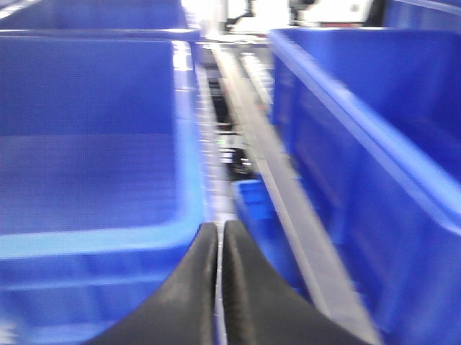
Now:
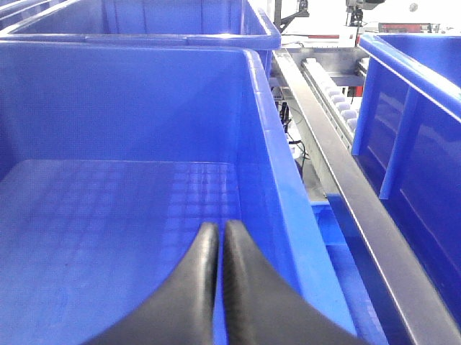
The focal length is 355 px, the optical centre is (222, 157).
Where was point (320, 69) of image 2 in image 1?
[256, 62]
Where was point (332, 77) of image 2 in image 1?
[268, 70]
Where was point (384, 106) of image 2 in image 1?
[284, 84]
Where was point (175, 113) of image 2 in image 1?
[121, 93]
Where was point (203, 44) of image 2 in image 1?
[141, 36]
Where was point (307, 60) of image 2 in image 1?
[245, 54]
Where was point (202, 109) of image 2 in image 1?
[143, 90]
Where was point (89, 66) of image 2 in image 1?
[46, 55]
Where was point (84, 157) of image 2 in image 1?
[45, 133]
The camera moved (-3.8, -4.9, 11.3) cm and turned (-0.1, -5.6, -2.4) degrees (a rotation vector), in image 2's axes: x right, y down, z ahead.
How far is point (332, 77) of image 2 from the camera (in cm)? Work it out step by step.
Same point in image 1: (268, 70)
Lens distortion: small
Corrected for the turn = (268, 70) rotated by (0.1, 5.6, 2.4) degrees = (308, 71)
Parallax in x = 308 - 332 = -24 px
Pixels from centre = 308 - 222 = 86 px
Depth = (focal length × move right - pixels from centre × move ahead) / parallax = (355 × (-3.8) - 86 × 11.3) / (-24) = (-1349 - 971.8) / (-24) = -2320.8 / (-24) = 96.7 cm
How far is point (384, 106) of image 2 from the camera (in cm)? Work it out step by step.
Same point in image 1: (284, 84)
Lens distortion: small
Corrected for the turn = (284, 84) rotated by (0.1, 5.6, 2.4) degrees = (324, 85)
Parallax in x = 324 - 384 = -60 px
Pixels from centre = 324 - 222 = 102 px
Depth = (focal length × move right - pixels from centre × move ahead) / parallax = (355 × (-3.8) - 102 × 11.3) / (-60) = (-1349 - 1152.6) / (-60) = -2501.6 / (-60) = 41.7 cm
